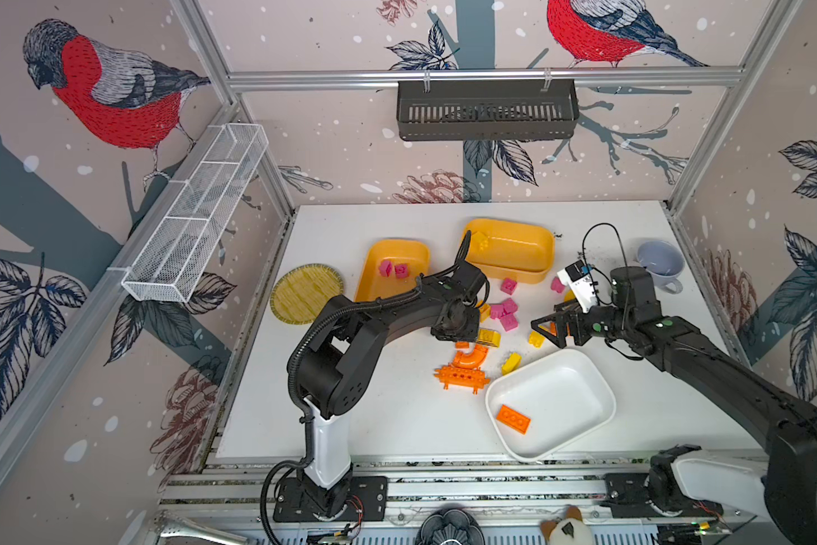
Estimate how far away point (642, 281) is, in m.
0.664
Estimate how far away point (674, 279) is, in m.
0.995
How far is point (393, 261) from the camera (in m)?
1.110
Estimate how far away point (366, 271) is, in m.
1.031
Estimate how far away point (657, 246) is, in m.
1.051
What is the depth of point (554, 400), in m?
0.865
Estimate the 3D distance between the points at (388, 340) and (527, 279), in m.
0.557
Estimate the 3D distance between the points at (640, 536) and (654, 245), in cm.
63.9
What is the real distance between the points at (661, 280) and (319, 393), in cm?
83.7
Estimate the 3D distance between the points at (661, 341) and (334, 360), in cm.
46.3
